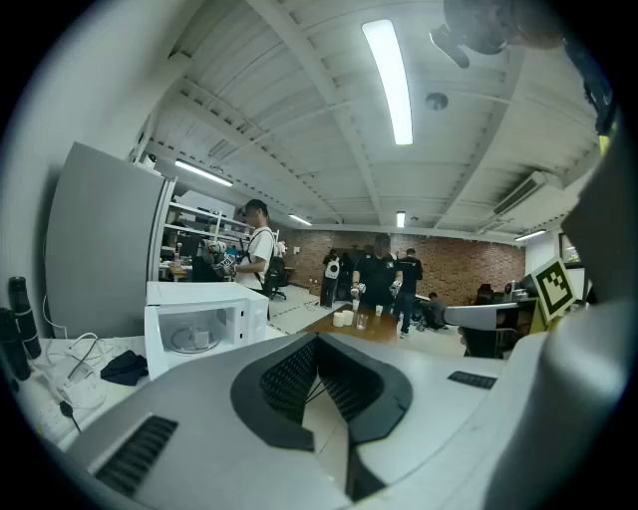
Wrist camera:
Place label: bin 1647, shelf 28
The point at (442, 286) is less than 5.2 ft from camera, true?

No

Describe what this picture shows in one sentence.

A fisheye view from a gripper with dark jaws shows a workshop-like room with a white microwave on the left, several people standing around, a wooden table and a brick wall at the back.

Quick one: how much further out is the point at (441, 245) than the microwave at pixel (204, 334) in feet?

11.7

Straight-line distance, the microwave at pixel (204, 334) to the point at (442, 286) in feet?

18.0

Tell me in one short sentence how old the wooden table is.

I can't tell the table's age from the photo.

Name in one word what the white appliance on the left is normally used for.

Heating

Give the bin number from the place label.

Bin 1647

